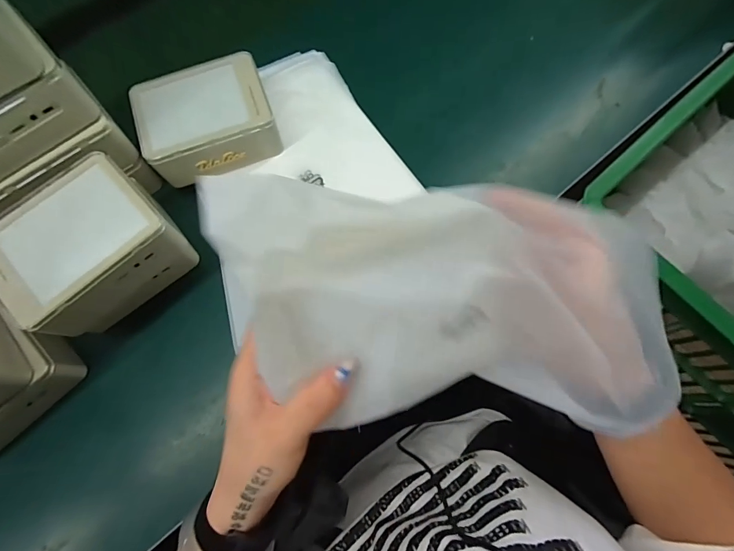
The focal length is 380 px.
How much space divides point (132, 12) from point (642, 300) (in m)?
0.710

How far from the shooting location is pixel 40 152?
0.336 metres

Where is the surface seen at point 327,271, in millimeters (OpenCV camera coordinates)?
(-20, -2, 190)

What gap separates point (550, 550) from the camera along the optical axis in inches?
8.65

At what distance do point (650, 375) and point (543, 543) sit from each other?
0.408ft

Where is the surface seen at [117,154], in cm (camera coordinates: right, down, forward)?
(-24.9, -12.1, 37.6)

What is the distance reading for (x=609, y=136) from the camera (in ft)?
1.569

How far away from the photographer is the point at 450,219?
0.212 meters

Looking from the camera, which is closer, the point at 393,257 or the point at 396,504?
the point at 393,257

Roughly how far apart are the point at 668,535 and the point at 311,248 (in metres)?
0.338

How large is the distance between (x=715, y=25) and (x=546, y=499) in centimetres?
67.2

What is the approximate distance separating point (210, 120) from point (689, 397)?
62.9 centimetres

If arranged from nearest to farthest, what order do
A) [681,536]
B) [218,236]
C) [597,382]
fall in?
[218,236] → [597,382] → [681,536]

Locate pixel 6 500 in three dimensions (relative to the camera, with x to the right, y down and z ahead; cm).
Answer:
(-48.0, 30.0, 48.7)

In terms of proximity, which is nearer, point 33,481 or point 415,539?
point 415,539

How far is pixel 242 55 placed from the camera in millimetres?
417

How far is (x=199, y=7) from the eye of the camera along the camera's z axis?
577 millimetres

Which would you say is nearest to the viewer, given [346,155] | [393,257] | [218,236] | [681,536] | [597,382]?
[218,236]

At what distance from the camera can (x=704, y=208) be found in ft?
1.839

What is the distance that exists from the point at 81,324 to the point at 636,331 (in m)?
0.445

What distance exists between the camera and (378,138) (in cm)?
45.1

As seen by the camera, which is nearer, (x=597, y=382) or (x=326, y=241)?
(x=326, y=241)

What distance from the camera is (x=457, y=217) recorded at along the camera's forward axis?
0.212m
